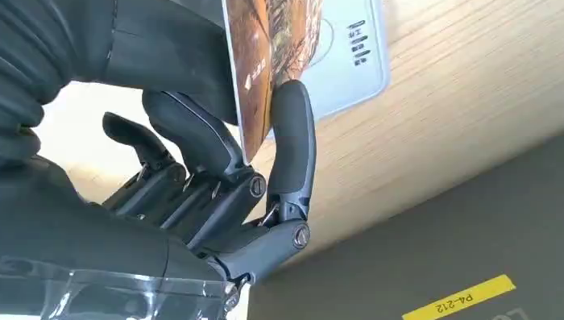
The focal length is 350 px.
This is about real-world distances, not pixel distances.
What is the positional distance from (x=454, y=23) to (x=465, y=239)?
15.9cm

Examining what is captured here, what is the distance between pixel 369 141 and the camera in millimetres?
275

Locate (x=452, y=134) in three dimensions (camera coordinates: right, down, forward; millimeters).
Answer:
(139, -21, 286)

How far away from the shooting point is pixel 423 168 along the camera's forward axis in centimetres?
30.1

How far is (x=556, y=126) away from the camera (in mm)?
300

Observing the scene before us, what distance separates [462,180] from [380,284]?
0.127 meters

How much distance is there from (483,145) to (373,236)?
12.4 centimetres

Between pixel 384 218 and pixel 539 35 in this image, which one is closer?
pixel 539 35

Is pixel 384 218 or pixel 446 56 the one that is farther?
pixel 384 218

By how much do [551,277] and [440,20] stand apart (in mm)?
176

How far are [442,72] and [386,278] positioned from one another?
0.163m

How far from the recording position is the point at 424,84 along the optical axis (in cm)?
25.2

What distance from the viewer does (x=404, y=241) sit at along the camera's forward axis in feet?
0.983

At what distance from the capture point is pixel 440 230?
0.948ft

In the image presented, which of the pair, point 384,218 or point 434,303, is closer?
point 434,303

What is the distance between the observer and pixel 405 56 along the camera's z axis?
0.772 feet

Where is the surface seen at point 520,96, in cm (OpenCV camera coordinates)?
(18.9, -5.0, 27.5)

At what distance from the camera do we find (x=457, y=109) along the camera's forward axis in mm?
271

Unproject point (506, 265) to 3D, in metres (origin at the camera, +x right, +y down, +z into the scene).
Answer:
(0.153, 0.072, 0.236)

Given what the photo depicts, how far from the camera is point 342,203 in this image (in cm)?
31.2

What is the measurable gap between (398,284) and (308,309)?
78 mm
